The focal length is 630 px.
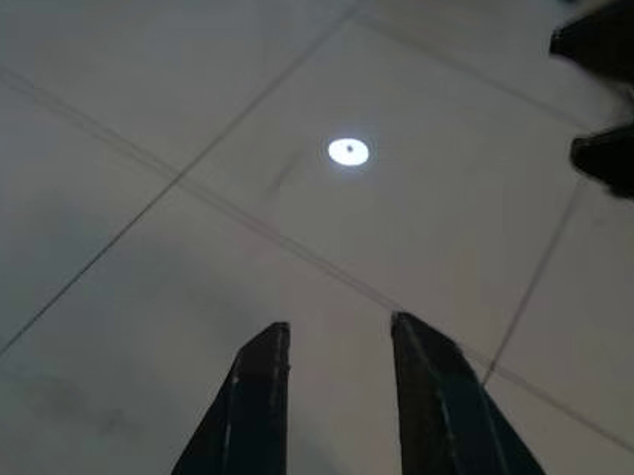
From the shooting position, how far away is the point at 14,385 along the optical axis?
78.3 cm

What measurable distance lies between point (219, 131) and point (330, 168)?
0.20 metres

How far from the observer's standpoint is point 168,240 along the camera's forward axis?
0.91m

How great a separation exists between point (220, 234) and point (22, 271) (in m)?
0.29

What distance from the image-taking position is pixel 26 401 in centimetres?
77.5

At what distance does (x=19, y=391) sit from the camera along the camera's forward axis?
77.9cm

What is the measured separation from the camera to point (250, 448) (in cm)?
7.5

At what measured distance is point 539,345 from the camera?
877 millimetres

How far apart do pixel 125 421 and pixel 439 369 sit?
0.76 m

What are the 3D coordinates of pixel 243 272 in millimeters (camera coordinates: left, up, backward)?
(105, -51, -898)

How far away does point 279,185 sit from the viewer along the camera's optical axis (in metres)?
0.99

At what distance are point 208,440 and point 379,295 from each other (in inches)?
32.79

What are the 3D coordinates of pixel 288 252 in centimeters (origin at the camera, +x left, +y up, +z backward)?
(4.2, -2.3, -92.4)

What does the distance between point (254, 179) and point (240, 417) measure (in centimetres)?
92.7

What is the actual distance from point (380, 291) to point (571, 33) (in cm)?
71.9

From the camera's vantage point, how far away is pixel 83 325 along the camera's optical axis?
2.725 feet

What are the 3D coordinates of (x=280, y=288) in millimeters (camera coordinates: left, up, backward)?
(52, -73, -891)

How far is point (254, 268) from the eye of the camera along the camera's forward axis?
903 millimetres
